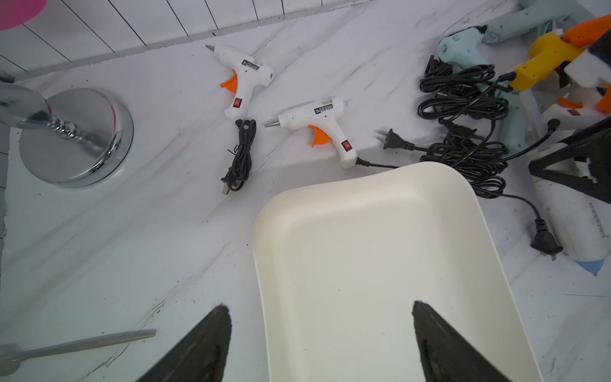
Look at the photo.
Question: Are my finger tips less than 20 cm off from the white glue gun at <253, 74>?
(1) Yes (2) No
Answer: 2

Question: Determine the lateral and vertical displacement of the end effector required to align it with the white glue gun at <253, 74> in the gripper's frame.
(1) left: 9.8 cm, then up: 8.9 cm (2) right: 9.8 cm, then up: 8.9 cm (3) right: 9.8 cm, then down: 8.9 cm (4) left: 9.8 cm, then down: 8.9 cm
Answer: 1

